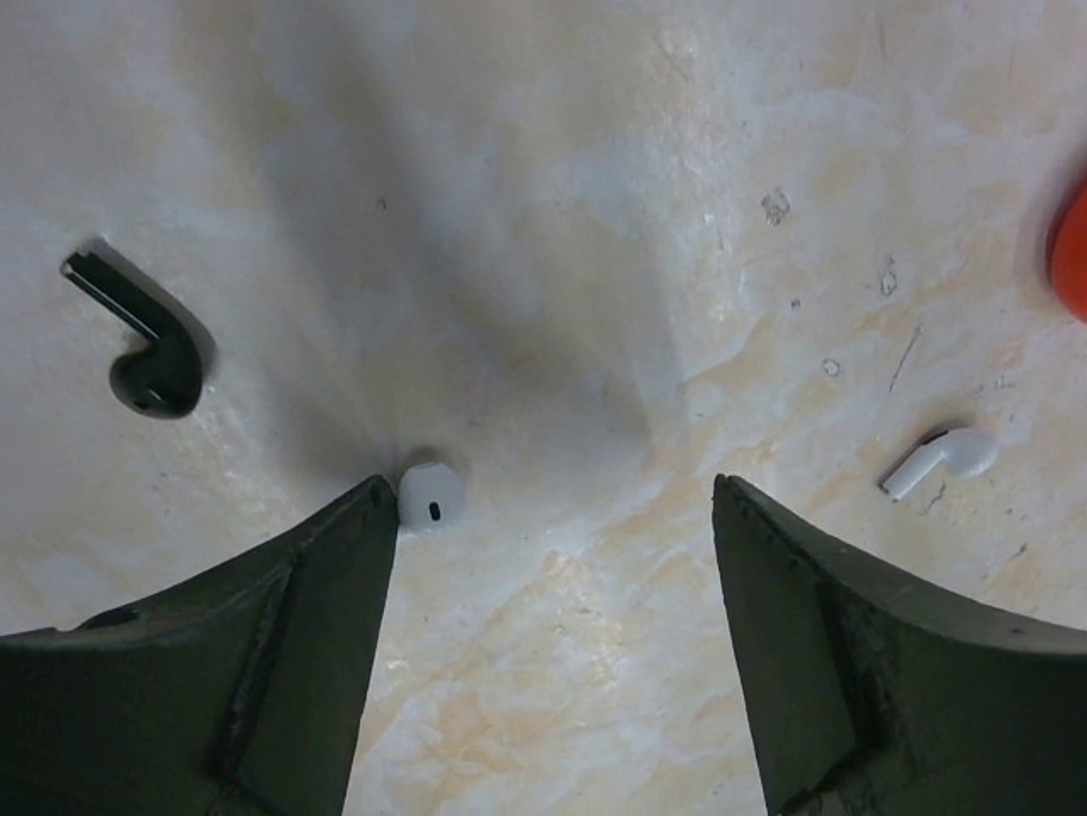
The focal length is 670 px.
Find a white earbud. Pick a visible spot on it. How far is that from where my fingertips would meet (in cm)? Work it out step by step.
Where the fingertips would meet: pixel (556, 494), depth ≈ 14.9 cm
White earbud: pixel (968, 451), depth ≈ 18.3 cm
Ahead = object depth - fingertip depth = 18.3 - 14.9 = 3.4 cm
Right of the fingertips ≈ 11.5 cm
Down from the fingertips ≈ -0.7 cm
Distance = sqrt(ahead^2 + right^2 + down^2) = sqrt(3.4^2 + 11.5^2 + (-0.7)^2) = 12.0 cm
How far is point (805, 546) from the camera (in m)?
0.10
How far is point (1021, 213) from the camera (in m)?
0.16
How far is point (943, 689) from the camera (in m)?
0.06
